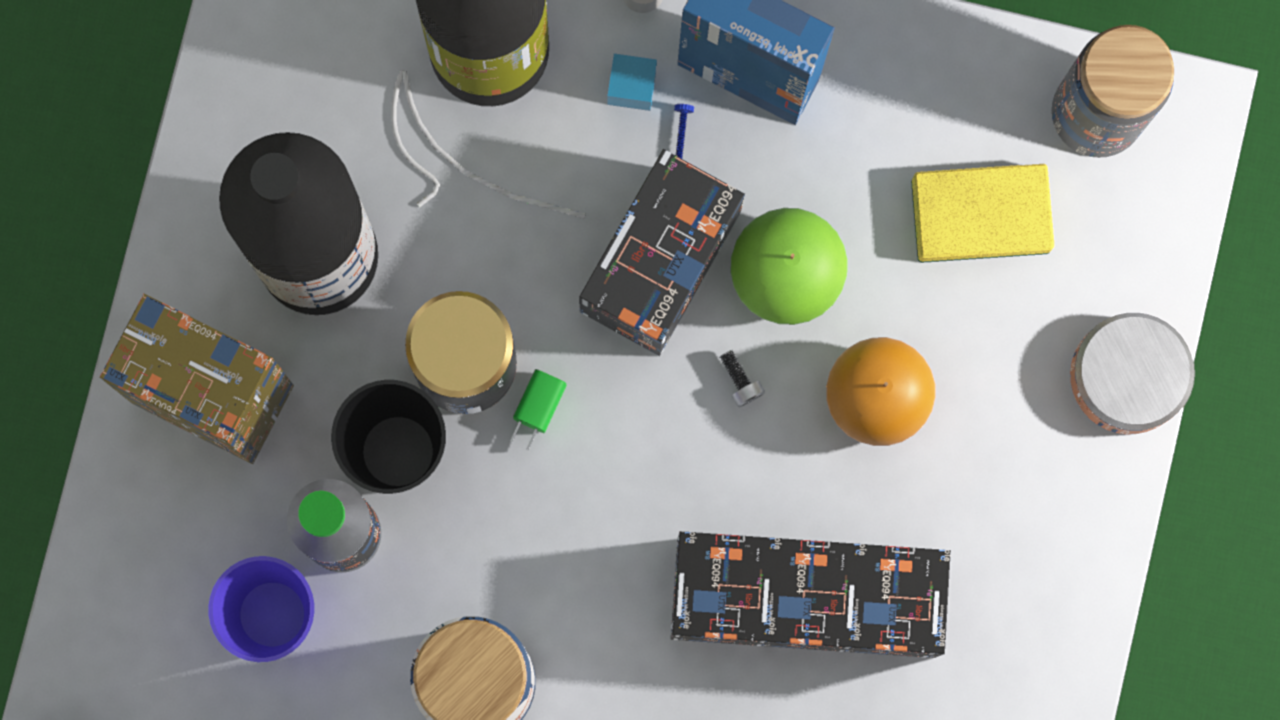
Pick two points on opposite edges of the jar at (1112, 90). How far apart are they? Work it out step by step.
True size ≈ 6.6 cm
Endpoints: (1073, 64), (1153, 117)
Size in the image = √((1153 − 1073)² + (117 − 64)²) = 96 px
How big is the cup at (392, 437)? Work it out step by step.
True size ≈ 8.2 cm
Endpoints: (331, 437), (445, 437)
Size in the image = 445 − 331 = 114 px
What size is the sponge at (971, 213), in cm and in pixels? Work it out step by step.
True size ≈ 9.8 cm
Endpoints: (914, 217), (1050, 208)
Size in the image = √((1050 − 914)² + (217 − 208)²) = 136 px
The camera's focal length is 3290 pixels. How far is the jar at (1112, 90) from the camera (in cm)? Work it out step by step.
Distance = focal length × true size / size in the image = 3290 × 6.6 / 96 = 226.2 cm
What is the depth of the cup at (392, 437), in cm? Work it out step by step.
Distance = focal length × true size / size in the image = 3290 × 8.2 / 114 = 236.6 cm
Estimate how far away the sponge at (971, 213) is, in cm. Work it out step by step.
Distance = focal length × true size / size in the image = 3290 × 9.8 / 136 = 237.1 cm
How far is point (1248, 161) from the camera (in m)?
3.125
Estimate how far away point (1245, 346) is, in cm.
310.2
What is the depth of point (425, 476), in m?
2.251
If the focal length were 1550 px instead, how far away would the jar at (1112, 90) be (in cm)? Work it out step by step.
Distance = focal length × true size / size in the image = 1550 × 6.6 / 96 = 106.6 cm
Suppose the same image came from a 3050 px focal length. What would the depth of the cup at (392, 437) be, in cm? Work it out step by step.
Distance = focal length × true size / size in the image = 3050 × 8.2 / 114 = 219.4 cm
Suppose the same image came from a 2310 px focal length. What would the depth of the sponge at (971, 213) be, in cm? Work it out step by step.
Distance = focal length × true size / size in the image = 2310 × 9.8 / 136 = 166.5 cm
